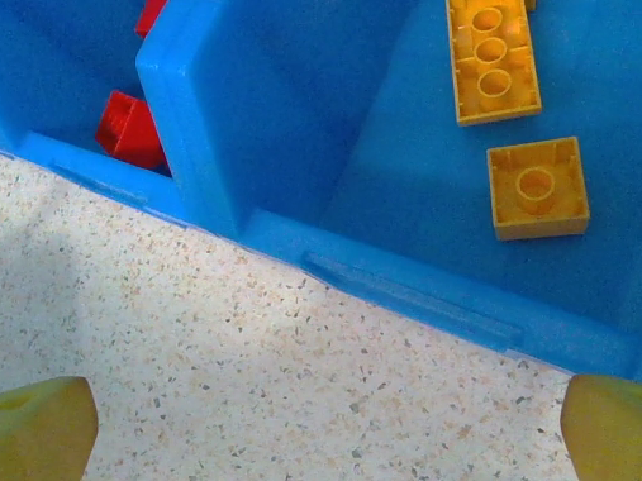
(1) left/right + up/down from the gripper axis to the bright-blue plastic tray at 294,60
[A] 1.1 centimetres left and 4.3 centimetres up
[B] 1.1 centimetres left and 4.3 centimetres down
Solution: A
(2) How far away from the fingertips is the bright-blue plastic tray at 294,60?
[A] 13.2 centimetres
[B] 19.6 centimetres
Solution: A
